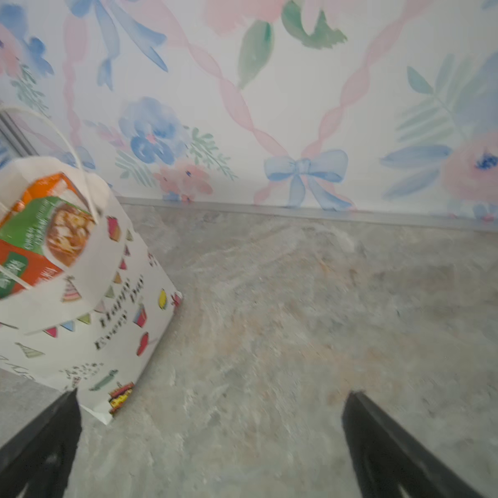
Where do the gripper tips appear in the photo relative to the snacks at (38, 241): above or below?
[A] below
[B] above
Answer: A
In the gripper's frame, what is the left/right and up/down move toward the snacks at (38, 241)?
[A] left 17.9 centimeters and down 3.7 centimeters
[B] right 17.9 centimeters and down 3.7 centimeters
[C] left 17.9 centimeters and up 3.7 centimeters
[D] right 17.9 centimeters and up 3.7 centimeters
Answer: A
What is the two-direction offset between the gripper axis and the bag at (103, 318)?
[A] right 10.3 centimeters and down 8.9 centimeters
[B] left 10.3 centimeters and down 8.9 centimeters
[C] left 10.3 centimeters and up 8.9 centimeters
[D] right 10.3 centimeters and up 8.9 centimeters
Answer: B
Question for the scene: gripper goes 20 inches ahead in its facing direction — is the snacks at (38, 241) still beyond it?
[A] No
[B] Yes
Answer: A
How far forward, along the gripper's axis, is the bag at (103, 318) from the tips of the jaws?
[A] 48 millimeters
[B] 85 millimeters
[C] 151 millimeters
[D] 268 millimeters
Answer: C
